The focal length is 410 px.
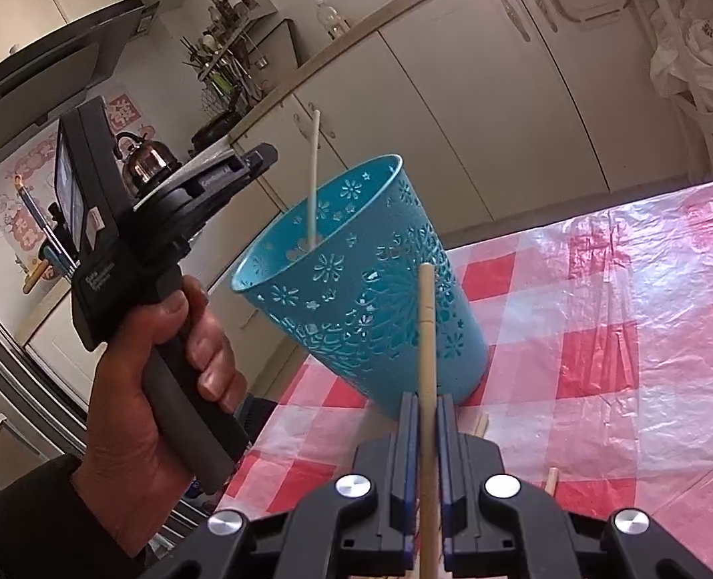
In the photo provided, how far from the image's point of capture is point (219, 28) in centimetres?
157.6

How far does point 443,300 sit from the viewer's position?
253mm

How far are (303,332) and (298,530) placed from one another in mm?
182

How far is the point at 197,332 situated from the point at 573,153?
3.381 ft

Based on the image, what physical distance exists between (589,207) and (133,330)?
45.19 inches

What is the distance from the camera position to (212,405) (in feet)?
0.677

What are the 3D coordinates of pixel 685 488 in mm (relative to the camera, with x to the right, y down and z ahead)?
(152, 95, 130)

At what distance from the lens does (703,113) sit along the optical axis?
0.475m

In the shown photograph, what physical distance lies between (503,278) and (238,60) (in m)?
1.816

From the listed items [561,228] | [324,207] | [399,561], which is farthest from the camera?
[561,228]

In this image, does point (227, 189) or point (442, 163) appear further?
point (442, 163)

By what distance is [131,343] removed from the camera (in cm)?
17.8

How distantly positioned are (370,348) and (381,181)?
12.4cm

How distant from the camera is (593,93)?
0.779 m

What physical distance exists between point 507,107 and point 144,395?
3.376ft

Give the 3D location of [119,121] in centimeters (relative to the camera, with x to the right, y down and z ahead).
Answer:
(-118.6, -80.8, 163.6)

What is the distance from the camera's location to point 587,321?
255mm

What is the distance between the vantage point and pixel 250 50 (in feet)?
5.315

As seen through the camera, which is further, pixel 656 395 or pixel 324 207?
pixel 324 207

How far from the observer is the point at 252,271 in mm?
286

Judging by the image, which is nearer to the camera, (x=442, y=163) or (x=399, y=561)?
(x=399, y=561)

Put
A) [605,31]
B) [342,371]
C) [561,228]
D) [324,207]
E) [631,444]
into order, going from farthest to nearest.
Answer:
[605,31], [561,228], [324,207], [342,371], [631,444]

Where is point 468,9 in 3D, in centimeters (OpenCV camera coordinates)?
(23.6, -68.1, 79.4)
